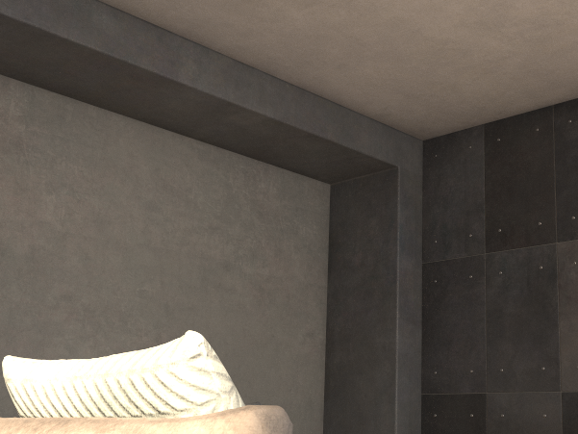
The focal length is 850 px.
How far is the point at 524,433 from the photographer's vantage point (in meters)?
5.68

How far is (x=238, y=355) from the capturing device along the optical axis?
6169 millimetres

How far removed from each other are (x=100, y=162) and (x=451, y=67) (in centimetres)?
238

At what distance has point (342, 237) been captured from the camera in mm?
6918

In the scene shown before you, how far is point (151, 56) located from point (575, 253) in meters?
3.06

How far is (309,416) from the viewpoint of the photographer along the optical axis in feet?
21.5

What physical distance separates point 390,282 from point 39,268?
2609mm

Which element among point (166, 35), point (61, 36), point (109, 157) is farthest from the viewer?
point (109, 157)

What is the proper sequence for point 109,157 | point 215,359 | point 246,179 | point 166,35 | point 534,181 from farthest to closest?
point 246,179, point 534,181, point 109,157, point 166,35, point 215,359

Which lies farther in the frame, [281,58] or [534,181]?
[534,181]

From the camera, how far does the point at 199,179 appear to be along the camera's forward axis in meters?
6.18

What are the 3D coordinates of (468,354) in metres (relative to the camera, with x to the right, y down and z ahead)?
(1.32, 1.01, 6.14)

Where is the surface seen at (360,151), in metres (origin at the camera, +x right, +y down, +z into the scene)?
(0.53, -0.48, 6.33)

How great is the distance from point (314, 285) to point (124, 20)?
272cm

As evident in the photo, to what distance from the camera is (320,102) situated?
6106 millimetres

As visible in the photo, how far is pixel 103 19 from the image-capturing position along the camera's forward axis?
16.2 feet

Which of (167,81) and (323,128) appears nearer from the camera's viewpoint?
(167,81)

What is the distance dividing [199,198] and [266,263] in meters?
0.77

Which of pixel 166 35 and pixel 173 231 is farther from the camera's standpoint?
pixel 173 231

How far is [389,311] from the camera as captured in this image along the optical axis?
21.0 ft

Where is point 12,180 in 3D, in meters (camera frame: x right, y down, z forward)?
(-1.66, -0.22, 5.18)

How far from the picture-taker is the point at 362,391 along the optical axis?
6.43 metres

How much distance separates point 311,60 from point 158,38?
1.00m
